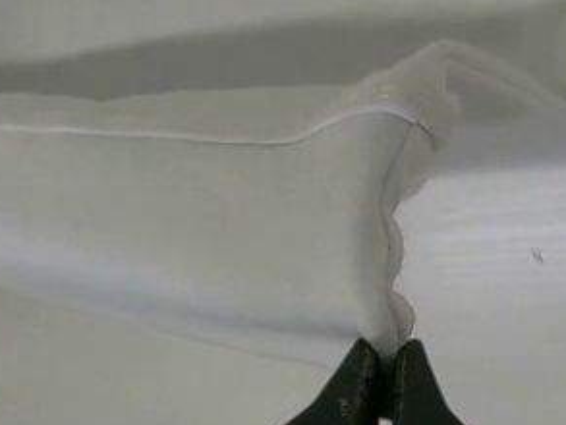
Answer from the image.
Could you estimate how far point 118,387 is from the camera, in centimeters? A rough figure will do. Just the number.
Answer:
44
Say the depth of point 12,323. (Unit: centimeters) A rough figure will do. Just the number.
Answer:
46
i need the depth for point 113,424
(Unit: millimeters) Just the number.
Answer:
458
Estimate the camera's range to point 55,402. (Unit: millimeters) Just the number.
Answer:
481
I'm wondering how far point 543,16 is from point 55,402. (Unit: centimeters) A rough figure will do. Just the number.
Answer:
38
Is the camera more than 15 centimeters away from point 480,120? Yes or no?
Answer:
yes
